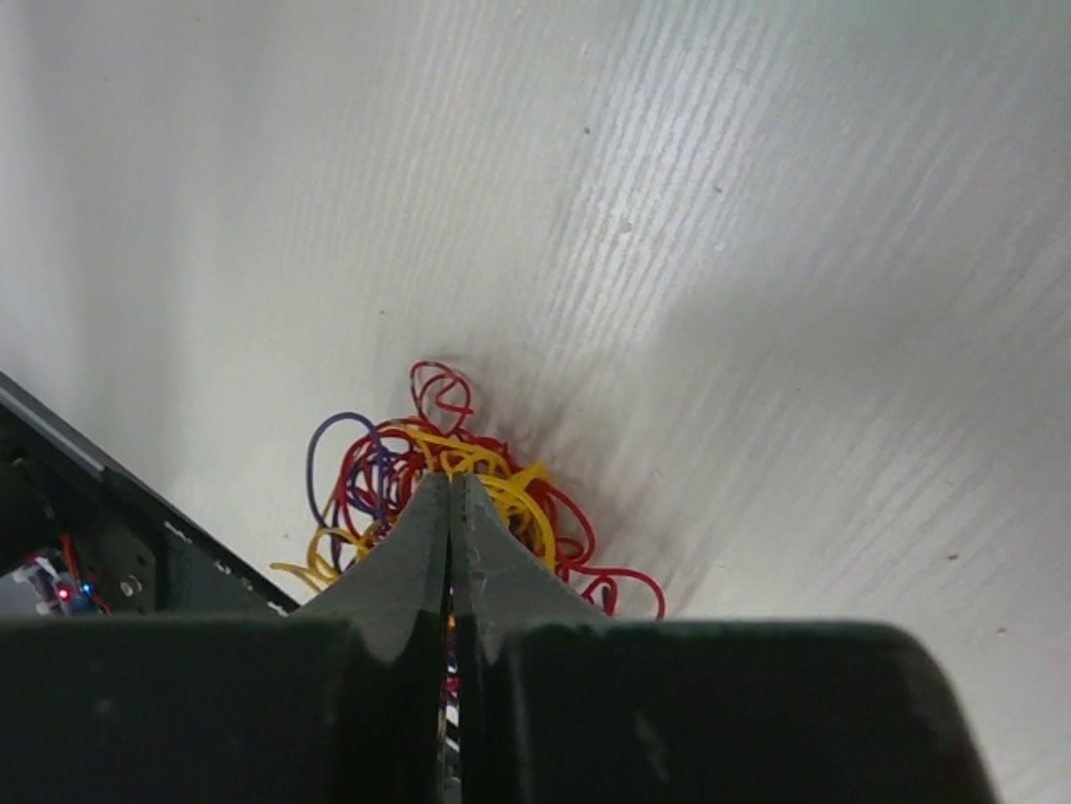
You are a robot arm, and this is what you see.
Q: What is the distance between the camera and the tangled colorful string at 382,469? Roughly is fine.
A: 0.21 metres
